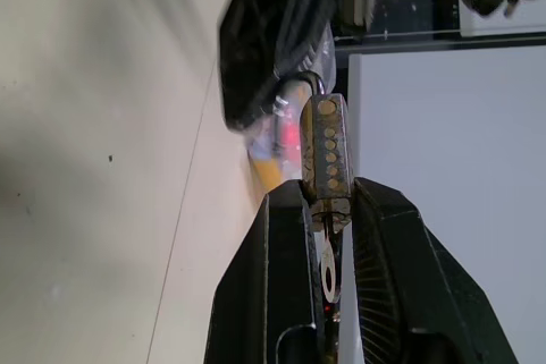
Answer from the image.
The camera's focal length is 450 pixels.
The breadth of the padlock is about 1.1 centimetres.
